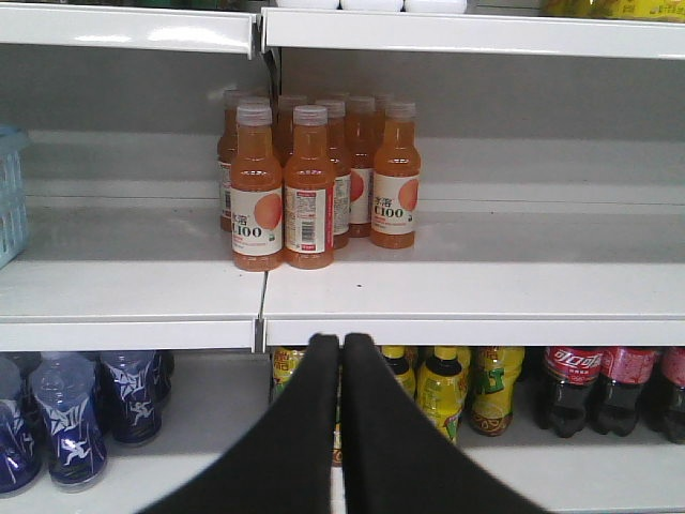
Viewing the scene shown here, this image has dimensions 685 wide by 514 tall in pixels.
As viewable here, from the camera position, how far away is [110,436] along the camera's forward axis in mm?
772

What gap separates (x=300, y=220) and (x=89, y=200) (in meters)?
0.399

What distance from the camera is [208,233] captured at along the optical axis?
0.759 metres

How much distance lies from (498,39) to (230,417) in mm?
666

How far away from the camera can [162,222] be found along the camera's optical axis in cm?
79.1

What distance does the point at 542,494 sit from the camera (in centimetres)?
72.3

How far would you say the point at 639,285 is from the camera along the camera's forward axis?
2.157 feet

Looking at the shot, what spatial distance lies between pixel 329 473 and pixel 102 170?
2.811 ft

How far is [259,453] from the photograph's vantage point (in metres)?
0.072

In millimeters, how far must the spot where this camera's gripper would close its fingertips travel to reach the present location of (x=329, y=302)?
471

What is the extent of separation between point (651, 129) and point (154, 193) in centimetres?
80.1

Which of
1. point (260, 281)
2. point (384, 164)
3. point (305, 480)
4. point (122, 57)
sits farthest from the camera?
point (122, 57)

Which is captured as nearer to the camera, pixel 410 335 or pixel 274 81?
pixel 410 335

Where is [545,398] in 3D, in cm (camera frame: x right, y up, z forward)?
(31.5, -24.5, 81.6)

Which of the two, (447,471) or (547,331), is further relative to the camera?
(547,331)

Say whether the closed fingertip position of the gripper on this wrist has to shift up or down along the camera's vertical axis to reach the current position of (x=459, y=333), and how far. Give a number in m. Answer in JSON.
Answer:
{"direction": "down", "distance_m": 0.072}

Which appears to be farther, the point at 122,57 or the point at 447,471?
the point at 122,57

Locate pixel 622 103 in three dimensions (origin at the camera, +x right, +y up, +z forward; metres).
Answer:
(0.444, 0.213, 0.839)

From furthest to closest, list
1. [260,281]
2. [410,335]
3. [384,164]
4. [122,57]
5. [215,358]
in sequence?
[215,358]
[122,57]
[384,164]
[260,281]
[410,335]

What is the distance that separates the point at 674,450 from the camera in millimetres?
804

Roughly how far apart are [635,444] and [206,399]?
67.3 centimetres

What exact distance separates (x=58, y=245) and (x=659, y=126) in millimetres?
916

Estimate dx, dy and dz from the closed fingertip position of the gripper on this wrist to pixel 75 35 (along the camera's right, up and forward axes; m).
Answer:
(-0.214, 0.195, 0.314)

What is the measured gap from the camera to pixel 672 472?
764 mm

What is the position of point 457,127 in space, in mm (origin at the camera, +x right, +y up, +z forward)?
(187, 176, 842)

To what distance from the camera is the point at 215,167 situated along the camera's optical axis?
0.840 metres

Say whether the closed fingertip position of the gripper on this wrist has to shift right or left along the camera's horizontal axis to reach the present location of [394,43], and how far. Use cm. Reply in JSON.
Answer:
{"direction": "right", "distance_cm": 4.6}
